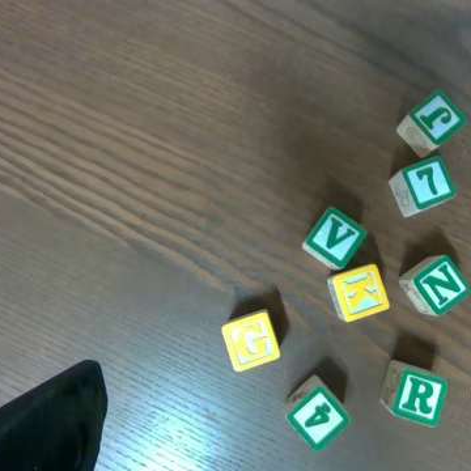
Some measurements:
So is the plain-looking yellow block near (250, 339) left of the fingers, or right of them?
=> left
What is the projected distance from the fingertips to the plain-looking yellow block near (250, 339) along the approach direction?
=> 13.8 cm
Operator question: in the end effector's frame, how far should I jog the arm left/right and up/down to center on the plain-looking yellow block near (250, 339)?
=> 2.2 cm to the left, then 10.2 cm down
